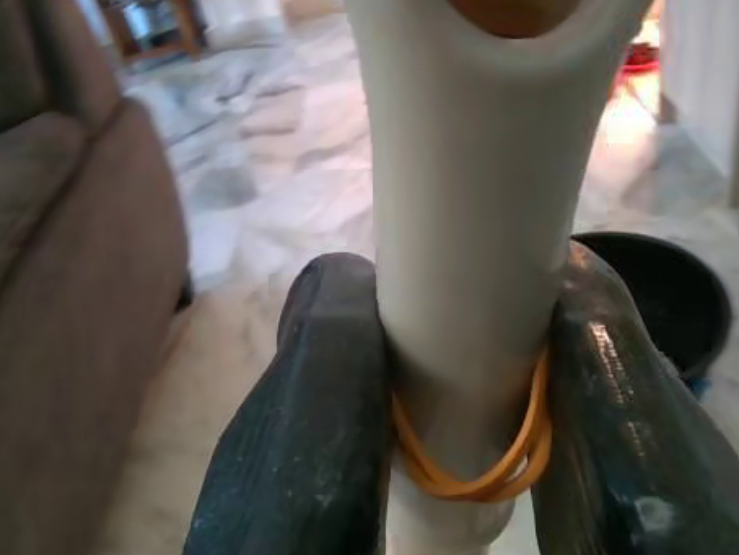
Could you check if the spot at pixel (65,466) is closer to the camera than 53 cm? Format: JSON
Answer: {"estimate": false}
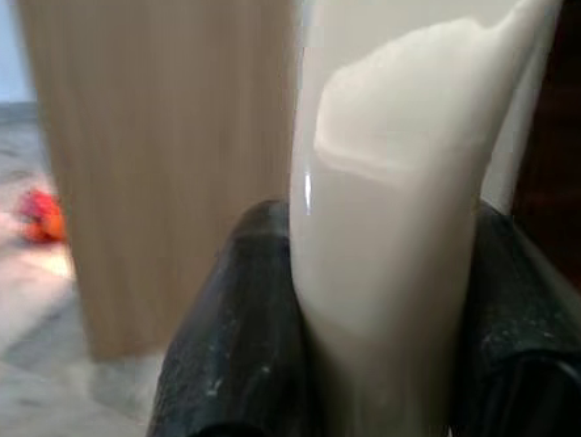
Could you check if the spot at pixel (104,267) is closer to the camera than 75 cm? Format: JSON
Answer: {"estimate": false}
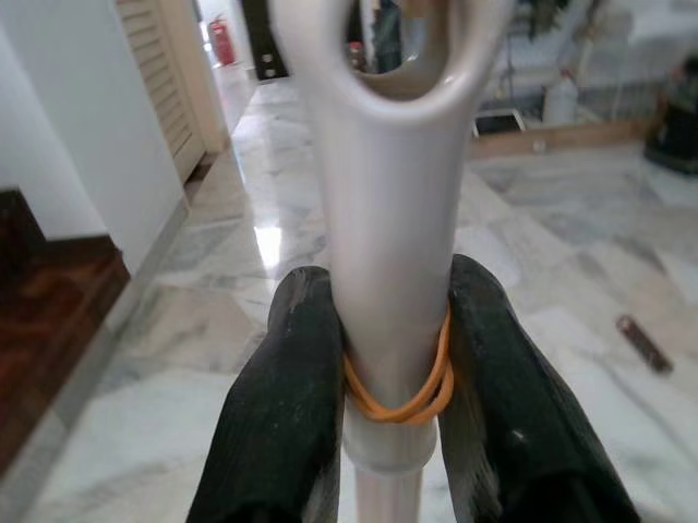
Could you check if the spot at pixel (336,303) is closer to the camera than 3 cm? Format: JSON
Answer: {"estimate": false}
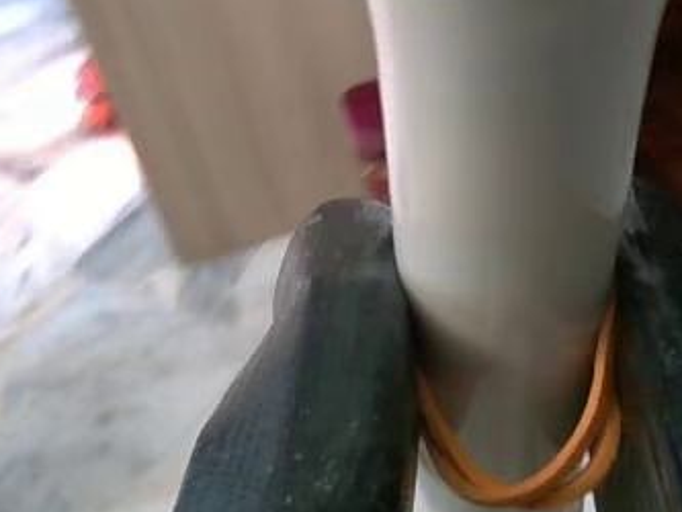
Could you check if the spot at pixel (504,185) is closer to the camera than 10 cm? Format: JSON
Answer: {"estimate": true}
